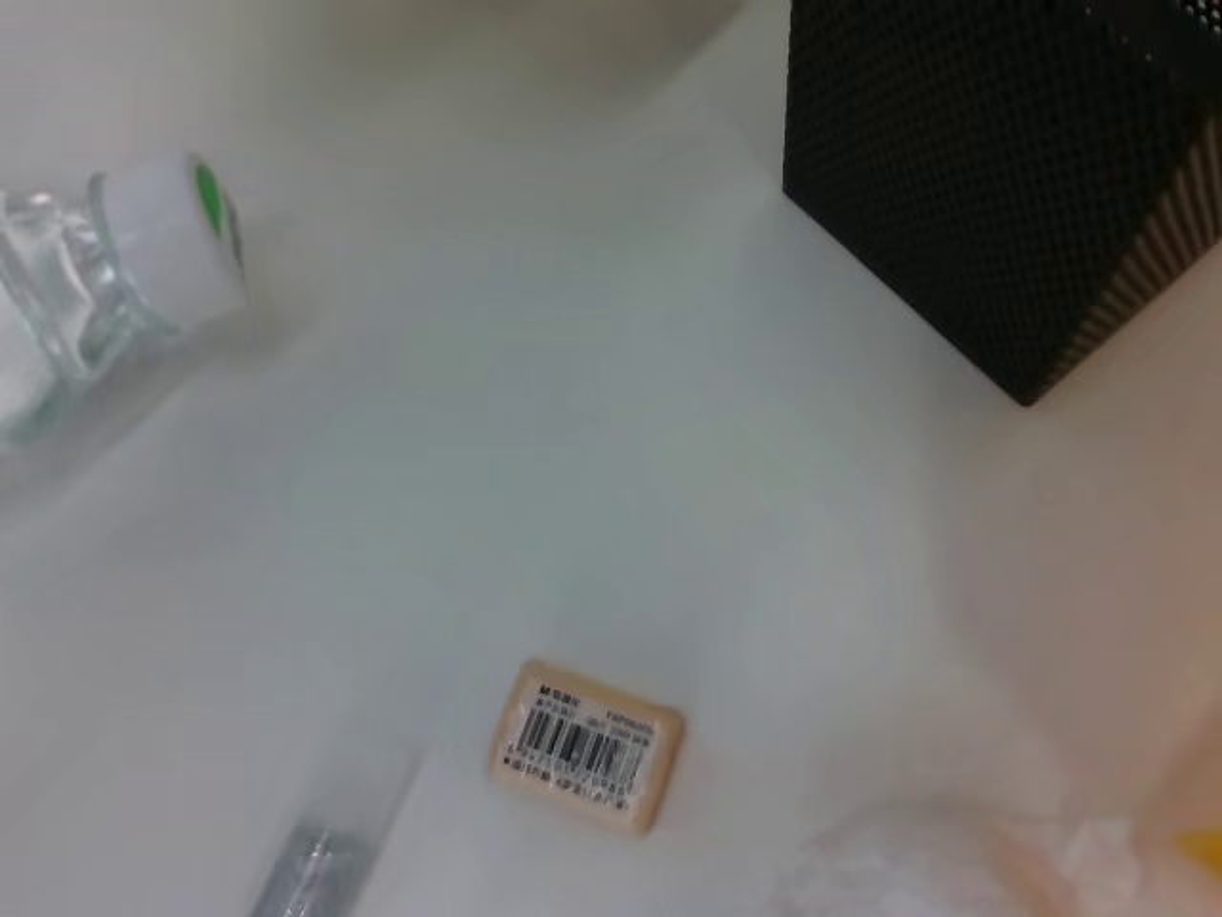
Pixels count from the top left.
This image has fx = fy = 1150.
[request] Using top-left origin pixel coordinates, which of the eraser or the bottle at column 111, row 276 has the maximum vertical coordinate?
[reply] the eraser
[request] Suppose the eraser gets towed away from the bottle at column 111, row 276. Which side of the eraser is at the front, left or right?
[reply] right
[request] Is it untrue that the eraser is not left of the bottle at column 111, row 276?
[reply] no
